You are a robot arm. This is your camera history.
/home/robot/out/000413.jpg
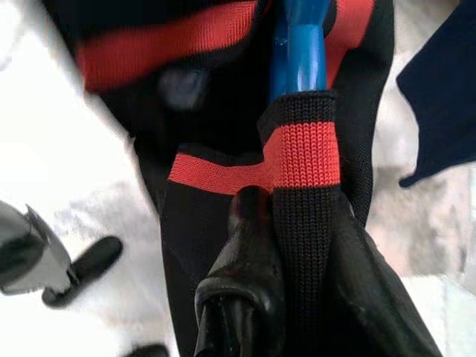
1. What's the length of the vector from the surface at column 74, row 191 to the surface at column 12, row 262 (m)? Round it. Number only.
0.39
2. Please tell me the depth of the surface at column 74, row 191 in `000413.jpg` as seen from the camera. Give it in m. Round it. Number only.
0.71
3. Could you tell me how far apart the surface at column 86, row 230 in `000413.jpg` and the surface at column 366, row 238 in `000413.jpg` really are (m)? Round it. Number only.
0.74
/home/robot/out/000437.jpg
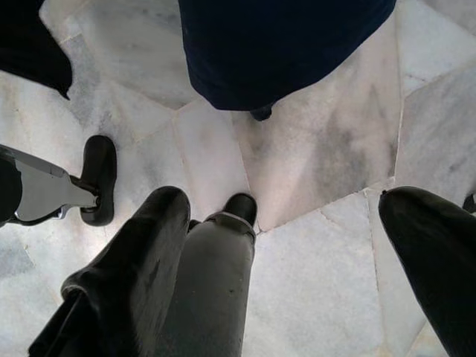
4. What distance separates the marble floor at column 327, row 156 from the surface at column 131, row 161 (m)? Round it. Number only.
0.41
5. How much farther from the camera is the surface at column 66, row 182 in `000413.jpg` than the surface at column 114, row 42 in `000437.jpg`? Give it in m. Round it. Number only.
0.09
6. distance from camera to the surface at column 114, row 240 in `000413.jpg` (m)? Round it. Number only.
0.68
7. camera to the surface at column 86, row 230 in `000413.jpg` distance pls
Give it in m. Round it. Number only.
0.68
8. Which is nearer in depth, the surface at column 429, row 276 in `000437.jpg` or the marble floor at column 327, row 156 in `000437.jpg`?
surface at column 429, row 276 in `000437.jpg`
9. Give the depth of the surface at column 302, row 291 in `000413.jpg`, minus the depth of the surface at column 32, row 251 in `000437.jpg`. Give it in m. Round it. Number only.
-0.61
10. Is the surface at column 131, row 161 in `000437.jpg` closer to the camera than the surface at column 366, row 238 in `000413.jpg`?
no
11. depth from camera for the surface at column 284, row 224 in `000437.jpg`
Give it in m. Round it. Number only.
0.63
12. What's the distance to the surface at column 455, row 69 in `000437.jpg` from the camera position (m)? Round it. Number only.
0.59
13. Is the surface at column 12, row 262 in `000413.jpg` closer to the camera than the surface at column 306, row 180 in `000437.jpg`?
yes
